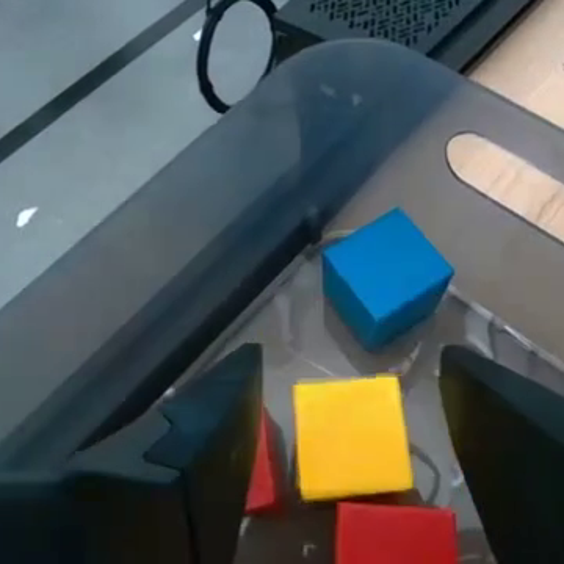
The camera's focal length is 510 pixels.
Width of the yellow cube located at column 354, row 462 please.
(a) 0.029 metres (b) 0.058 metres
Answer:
(a) 0.029 metres
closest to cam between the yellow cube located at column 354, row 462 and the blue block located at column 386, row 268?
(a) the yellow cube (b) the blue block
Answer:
(a) the yellow cube
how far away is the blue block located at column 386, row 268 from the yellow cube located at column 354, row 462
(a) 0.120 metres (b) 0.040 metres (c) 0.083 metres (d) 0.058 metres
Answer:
(d) 0.058 metres
